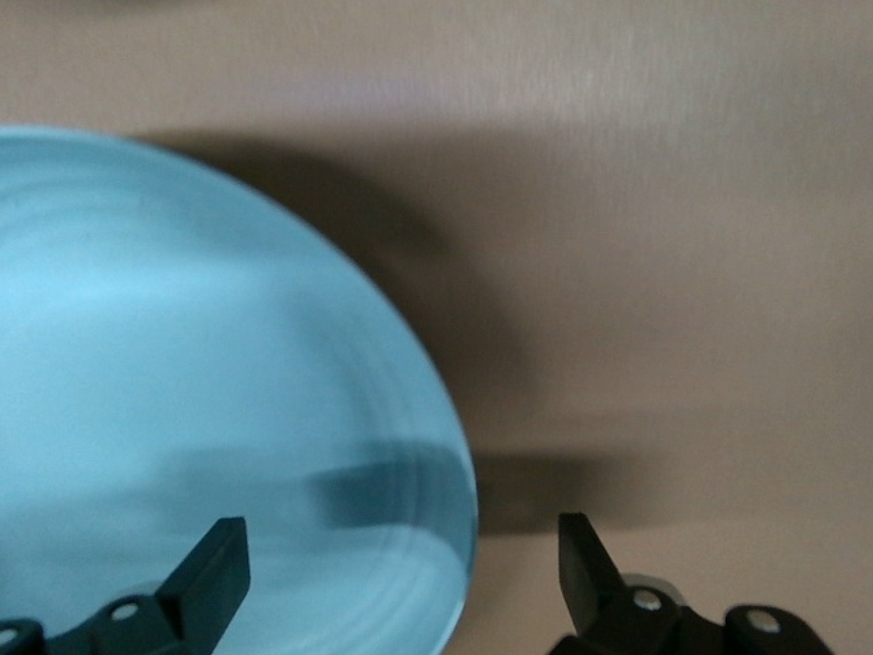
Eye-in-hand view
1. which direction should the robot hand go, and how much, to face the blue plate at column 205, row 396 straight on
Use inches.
2.3 to the left / 1.6 up
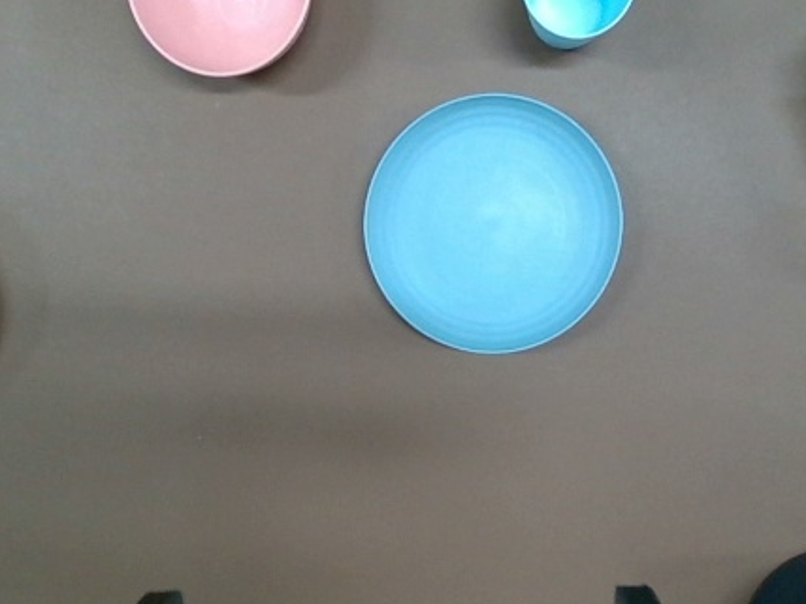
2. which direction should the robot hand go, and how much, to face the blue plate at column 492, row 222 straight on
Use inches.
1.9 to the right / 3.8 up
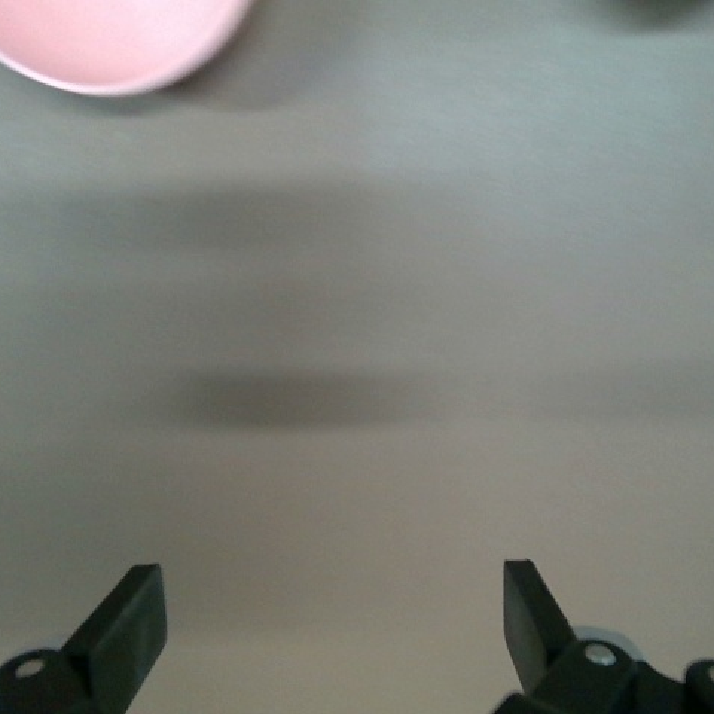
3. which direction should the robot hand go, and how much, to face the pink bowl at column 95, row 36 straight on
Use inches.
4.5 to the left / 7.6 up
